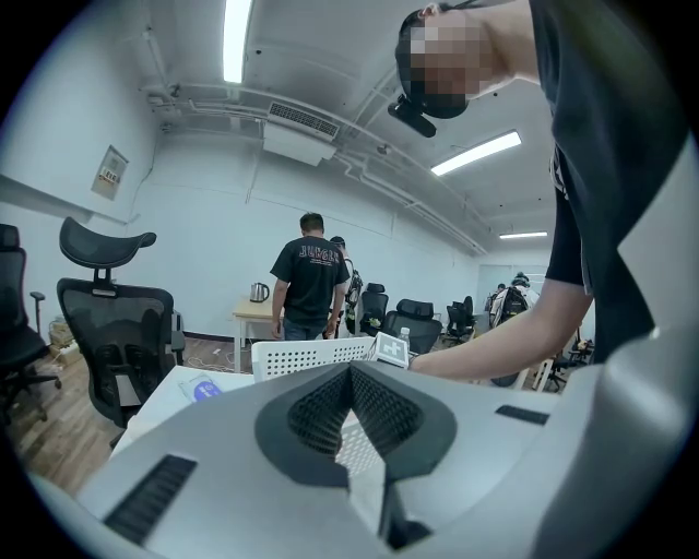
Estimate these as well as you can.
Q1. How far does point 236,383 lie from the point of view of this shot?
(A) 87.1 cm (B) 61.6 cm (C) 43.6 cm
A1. (C) 43.6 cm

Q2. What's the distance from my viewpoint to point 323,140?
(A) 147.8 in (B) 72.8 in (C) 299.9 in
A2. (B) 72.8 in

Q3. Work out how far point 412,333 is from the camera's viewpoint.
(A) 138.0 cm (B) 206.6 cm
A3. (A) 138.0 cm

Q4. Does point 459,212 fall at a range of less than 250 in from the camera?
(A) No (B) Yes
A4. (B) Yes

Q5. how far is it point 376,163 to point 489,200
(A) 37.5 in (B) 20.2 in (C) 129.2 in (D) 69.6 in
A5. (C) 129.2 in

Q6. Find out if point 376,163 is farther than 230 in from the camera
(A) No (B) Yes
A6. (A) No

